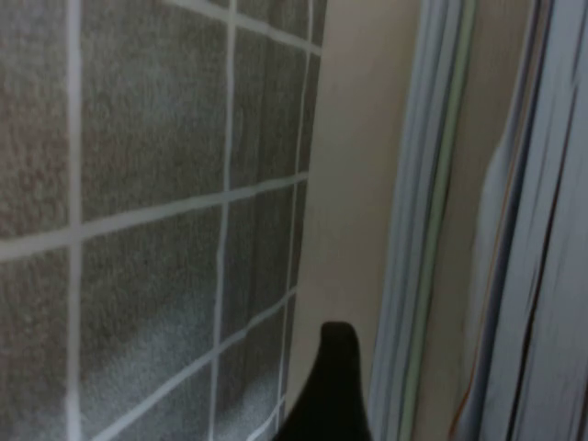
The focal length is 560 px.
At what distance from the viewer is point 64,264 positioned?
0.382 ft

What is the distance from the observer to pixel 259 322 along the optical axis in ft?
0.679

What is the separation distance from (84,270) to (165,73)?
0.052m

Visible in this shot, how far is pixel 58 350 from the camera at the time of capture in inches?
4.65

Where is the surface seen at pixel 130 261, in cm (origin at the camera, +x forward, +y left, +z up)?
(13.5, 3.9, -0.7)

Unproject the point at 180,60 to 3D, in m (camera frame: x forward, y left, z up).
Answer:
(0.143, 0.028, 0.044)

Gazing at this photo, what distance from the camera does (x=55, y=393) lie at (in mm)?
119

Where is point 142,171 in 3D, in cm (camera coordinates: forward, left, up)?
(13.5, 3.6, 1.5)

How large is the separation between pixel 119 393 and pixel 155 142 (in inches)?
2.46

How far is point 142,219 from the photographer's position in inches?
5.40

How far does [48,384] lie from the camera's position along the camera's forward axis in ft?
0.382

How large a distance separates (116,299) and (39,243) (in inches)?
1.10

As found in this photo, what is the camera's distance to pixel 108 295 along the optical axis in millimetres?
130

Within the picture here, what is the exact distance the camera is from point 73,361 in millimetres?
122

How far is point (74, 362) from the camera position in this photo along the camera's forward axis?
123 mm
